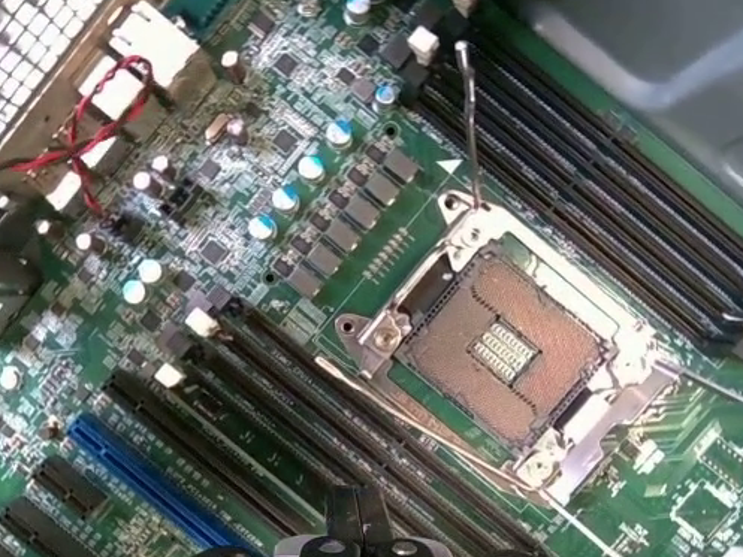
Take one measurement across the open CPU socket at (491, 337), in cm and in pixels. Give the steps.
Physical span ≈ 8.4 cm
Edges: (414, 271), (605, 434)
Span in pixels = √((605 − 414)² + (434 − 271)²) = 251 px
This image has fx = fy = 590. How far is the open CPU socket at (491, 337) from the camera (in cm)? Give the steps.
Depth = focal length × physical span ÷ span in pixels = 590 × 8.4 ÷ 251 = 19.7 cm
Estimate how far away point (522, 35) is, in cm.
20.1
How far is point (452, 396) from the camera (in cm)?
20.5
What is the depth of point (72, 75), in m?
0.178
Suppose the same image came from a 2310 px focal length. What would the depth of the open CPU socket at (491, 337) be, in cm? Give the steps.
Depth = focal length × physical span ÷ span in pixels = 2310 × 8.4 ÷ 251 = 77.3 cm
